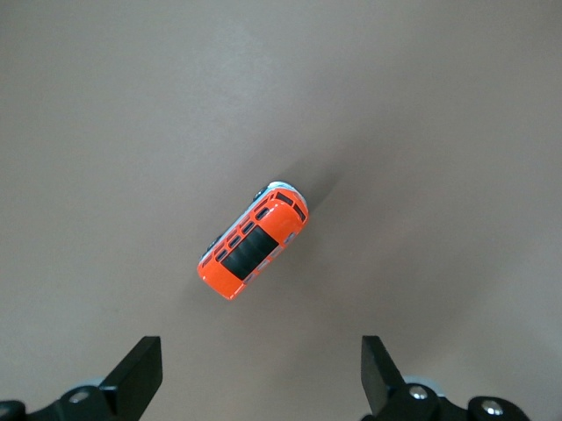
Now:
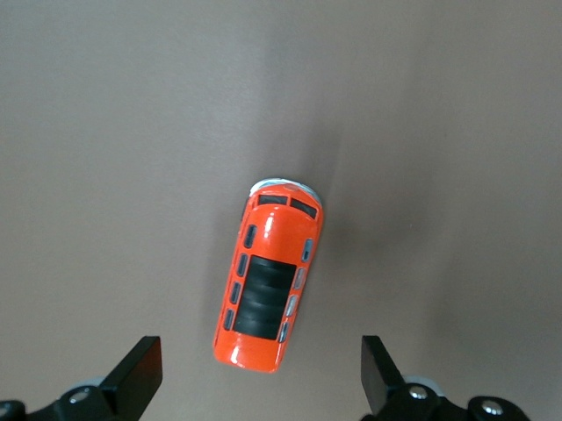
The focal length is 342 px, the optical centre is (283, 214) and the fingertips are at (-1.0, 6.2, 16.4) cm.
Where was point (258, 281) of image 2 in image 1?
[252, 242]
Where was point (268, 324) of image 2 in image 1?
[243, 269]
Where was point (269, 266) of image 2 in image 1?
[263, 236]
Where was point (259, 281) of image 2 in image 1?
[253, 242]
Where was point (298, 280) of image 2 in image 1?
[275, 252]
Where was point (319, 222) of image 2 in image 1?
[303, 225]
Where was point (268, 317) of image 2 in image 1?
[246, 264]
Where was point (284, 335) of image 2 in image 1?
[248, 280]
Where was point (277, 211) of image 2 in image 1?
[284, 207]
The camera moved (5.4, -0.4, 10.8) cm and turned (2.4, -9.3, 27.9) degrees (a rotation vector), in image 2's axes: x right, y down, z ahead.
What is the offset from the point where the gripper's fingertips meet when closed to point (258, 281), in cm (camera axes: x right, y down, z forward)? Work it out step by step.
Same point in image 1: (252, 242)
Lens distortion: small
With the camera's turn undone = (252, 242) rotated by (-2.4, 9.3, -27.9) degrees = (326, 254)
Parallax in x = 326 - 258 = 68 px
Pixels from centre = 326 - 283 = 43 px
Depth = (focal length × move right - pixels from centre × move ahead) / parallax = (342 × 5.4 - 43 × 10.8) / 68 = (1846.8 - 464.4) / 68 = 1382.4 / 68 = 20.3 cm
Right of the camera = (x - centre x) × depth / focal length = (258 - 283) × 20.3 / 342 = -1.5 cm
Down from the camera = (y - centre y) × depth / focal length = (281 - 214) × 20.3 / 342 = 4.0 cm
Offset = (right, down, depth) - fingertips = (-1.5, 4.0, 20.3) - (-1.0, 6.2, 16.4) = (-0.5, -2.2, 3.9) cm
Would the fingertips close on that exact spot? no
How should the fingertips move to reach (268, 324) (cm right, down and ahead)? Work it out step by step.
Same point in image 1: (243, 269)
Lens distortion: small
With the camera's turn undone = (243, 269) rotated by (-2.4, 9.3, -27.9) degrees = (331, 282)
Parallax in x = 331 - 268 = 63 px
Pixels from centre = 331 - 283 = 48 px
Depth = (focal length × move right - pixels from centre × move ahead) / parallax = (342 × 5.4 - 48 × 10.8) / 63 = (1846.8 - 518.4) / 63 = 1328.4 / 63 = 21.1 cm
Right of the camera = (x - centre x) × depth / focal length = (268 - 283) × 21.1 / 342 = -0.9 cm
Down from the camera = (y - centre y) × depth / focal length = (324 - 214) × 21.1 / 342 = 6.8 cm
Offset = (right, down, depth) - fingertips = (-0.9, 6.8, 21.1) - (-1.0, 6.2, 16.4) = (0.1, 0.6, 4.7) cm
Would the fingertips close on that exact spot? no
